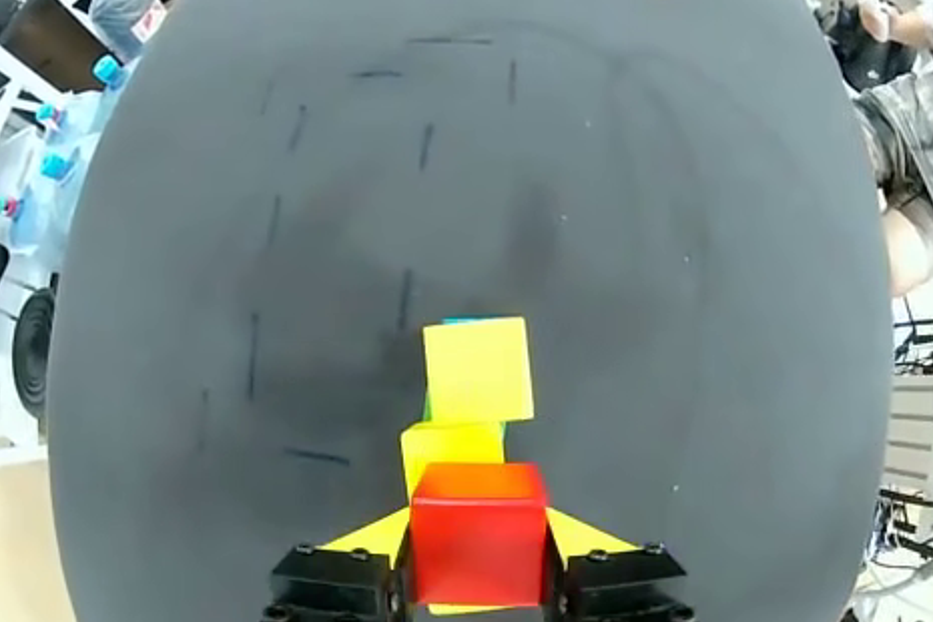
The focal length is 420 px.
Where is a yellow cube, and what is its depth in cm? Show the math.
Pixel: (478, 360)
Endpoints: (428, 375), (528, 368)
Span in pixels = √((528 - 428)² + (375 - 368)²) = 100 px
Real span ≈ 3.0 cm
Depth = focal length · real span / span in pixels = 420 · 3.0 / 100 = 12.6 cm
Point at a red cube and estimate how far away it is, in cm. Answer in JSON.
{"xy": [478, 514], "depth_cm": 9.5}
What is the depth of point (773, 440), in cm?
21.2
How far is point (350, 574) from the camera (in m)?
0.075
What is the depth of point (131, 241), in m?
0.213
